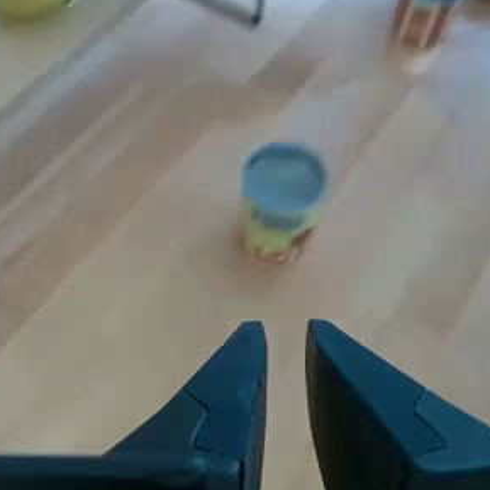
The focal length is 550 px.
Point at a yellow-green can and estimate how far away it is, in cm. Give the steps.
Location: (285, 178)
Edge pixels: (281, 264), (286, 144)
Apparent span = √((286 − 281)² + (264 − 144)²) = 120 px
True span ≈ 9.8 cm
Distance from the camera = focal length × true span ÷ apparent span = 550 × 9.8 ÷ 120 = 44.9 cm
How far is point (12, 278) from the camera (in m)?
0.455
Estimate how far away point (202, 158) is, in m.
0.518
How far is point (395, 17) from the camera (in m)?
0.593
